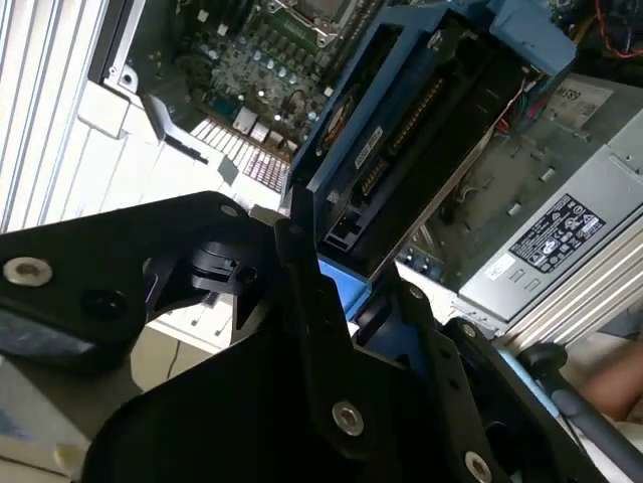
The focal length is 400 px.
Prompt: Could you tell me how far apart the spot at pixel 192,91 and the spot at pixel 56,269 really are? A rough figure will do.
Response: 0.38m

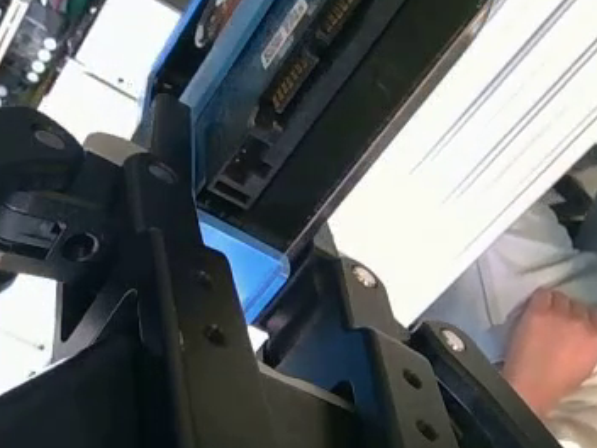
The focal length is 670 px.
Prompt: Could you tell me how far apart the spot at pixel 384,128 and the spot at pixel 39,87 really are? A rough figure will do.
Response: 0.37m

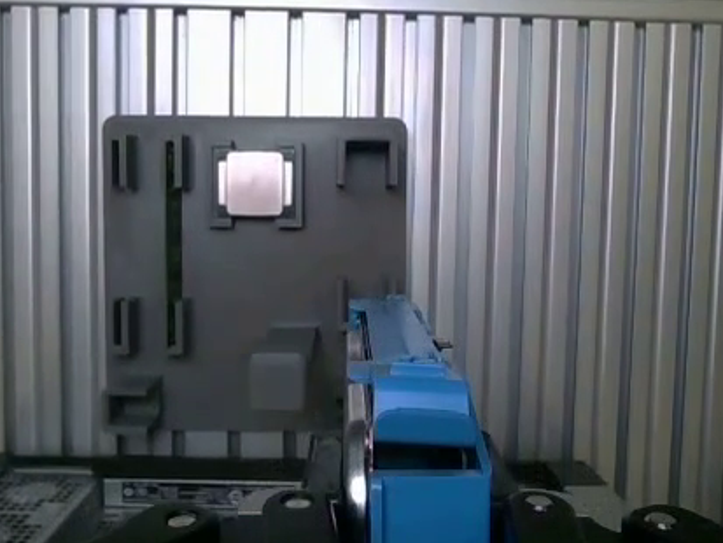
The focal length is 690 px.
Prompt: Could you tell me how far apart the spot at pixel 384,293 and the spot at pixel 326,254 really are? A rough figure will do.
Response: 0.05m

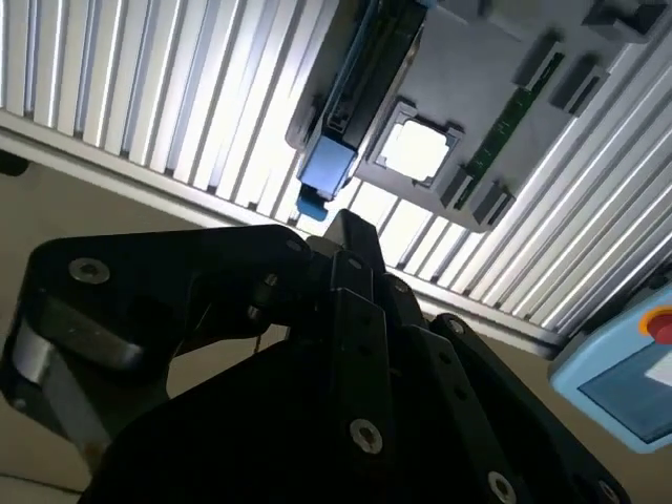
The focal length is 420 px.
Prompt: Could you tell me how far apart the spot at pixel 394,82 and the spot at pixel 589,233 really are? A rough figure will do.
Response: 0.31m

